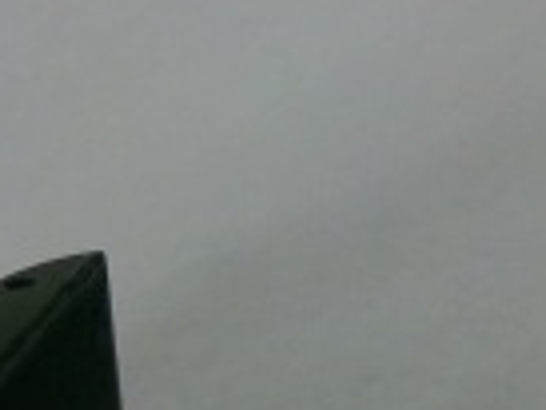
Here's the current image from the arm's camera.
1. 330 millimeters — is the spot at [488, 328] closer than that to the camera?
yes
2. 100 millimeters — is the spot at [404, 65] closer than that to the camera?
no
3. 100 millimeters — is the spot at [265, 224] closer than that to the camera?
no
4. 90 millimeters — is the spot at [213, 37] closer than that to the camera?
no
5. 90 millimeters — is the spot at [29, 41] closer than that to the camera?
no
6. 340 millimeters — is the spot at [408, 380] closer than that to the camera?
yes
